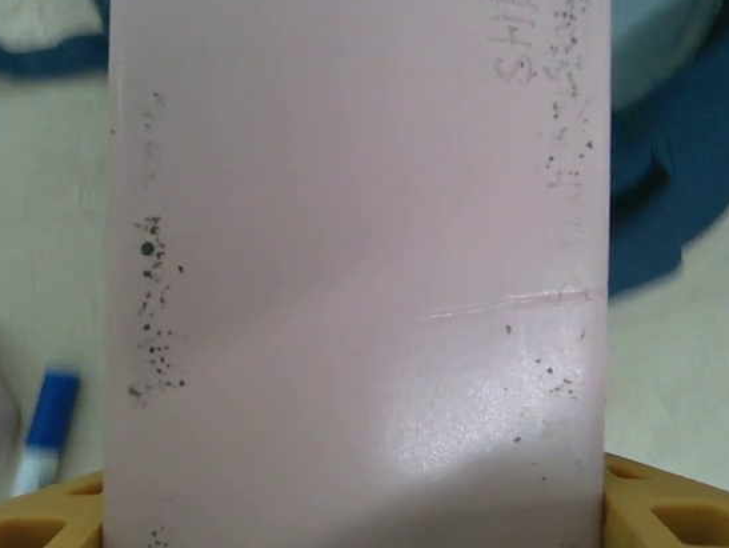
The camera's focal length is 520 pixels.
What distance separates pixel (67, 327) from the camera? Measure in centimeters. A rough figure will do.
23
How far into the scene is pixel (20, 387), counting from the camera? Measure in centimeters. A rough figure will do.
22
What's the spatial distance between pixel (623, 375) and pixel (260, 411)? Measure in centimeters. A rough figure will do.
21
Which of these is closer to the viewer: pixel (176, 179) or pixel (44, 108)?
pixel (176, 179)
